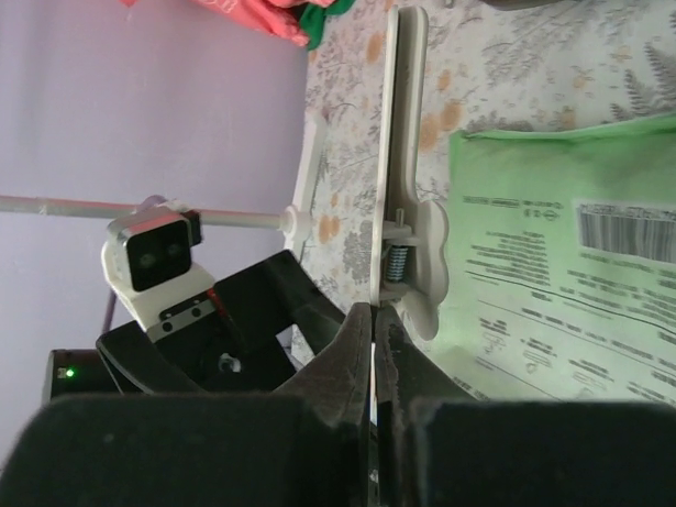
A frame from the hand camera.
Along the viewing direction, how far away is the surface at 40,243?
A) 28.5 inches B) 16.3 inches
A
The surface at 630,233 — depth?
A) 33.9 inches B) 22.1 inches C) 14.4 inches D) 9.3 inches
D
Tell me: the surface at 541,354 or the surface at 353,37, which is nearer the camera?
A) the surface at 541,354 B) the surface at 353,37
A
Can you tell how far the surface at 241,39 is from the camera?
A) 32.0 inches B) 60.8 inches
A
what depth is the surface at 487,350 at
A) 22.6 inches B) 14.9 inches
B
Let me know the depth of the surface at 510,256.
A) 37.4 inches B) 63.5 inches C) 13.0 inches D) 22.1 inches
C
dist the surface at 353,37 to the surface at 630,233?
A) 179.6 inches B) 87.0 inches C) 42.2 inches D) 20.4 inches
D
